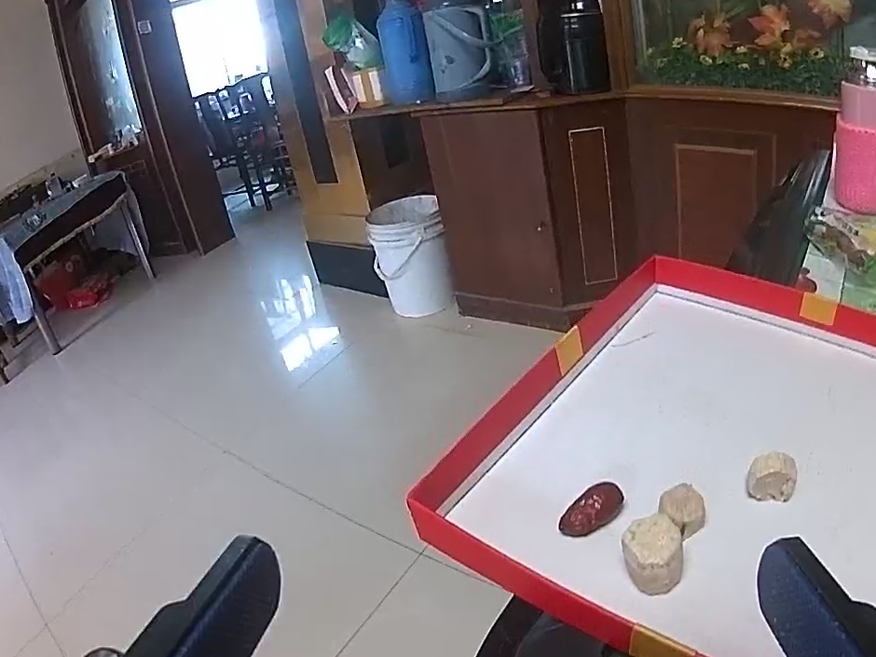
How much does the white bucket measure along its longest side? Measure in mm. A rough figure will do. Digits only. 444
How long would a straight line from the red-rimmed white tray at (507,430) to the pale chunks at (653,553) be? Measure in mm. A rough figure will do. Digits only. 109
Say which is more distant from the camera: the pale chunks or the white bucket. white bucket
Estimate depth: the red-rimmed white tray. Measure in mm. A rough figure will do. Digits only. 293
